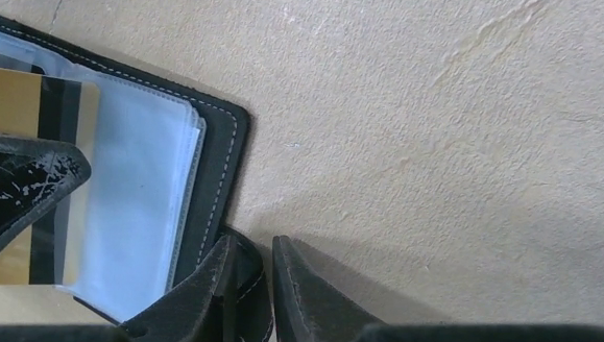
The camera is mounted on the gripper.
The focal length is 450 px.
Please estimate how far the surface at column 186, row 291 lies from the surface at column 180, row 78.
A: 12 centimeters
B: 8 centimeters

B

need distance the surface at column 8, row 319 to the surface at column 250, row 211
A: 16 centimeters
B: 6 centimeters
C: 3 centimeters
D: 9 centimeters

A

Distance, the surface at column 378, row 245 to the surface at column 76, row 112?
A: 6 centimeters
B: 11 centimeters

B

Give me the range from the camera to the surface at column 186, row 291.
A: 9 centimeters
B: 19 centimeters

A

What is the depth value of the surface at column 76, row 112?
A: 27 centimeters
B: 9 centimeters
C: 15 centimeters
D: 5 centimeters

C

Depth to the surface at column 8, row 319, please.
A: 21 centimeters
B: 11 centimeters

A

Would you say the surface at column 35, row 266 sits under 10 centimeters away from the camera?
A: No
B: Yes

A

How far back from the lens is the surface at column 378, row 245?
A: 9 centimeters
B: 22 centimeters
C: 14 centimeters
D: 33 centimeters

C

